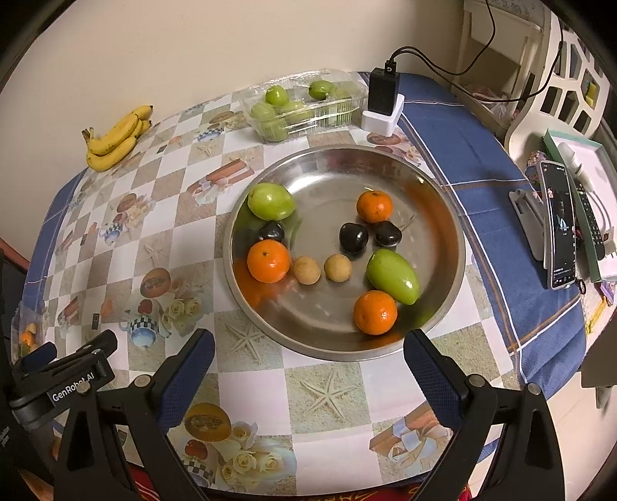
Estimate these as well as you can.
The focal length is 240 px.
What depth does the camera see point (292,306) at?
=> 21.8 centimeters
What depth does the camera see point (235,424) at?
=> 17.0 centimeters
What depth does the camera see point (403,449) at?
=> 14.0 centimeters
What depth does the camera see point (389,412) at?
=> 16.1 centimeters
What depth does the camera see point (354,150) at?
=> 25.2 centimeters
